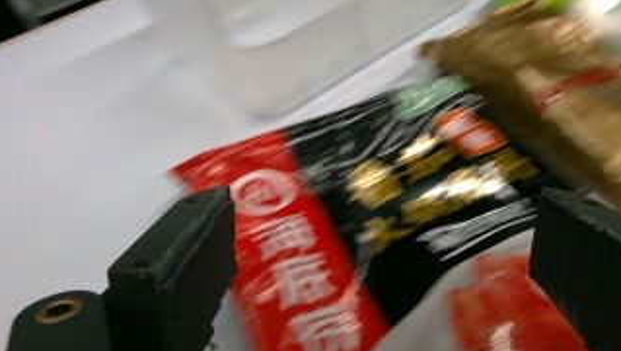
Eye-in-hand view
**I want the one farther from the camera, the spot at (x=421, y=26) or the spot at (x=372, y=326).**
spot at (x=421, y=26)

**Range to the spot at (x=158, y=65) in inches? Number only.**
12.3

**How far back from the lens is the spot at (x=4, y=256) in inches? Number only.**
8.3

